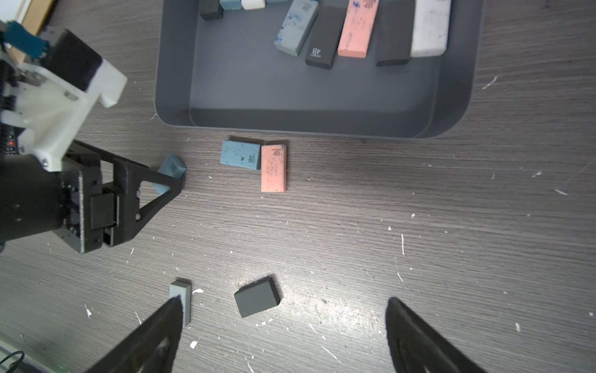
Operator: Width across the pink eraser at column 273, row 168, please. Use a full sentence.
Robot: The pink eraser at column 273, row 168 is approximately 0.026 meters in width.
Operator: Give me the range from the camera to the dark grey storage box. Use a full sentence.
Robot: From the viewpoint of this photo, the dark grey storage box is 0.200 meters away.
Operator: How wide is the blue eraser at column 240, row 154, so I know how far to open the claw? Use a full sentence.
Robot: Measured across, the blue eraser at column 240, row 154 comes to 0.024 meters.
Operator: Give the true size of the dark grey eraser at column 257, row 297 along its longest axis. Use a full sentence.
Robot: At full length, the dark grey eraser at column 257, row 297 measures close to 0.046 meters.
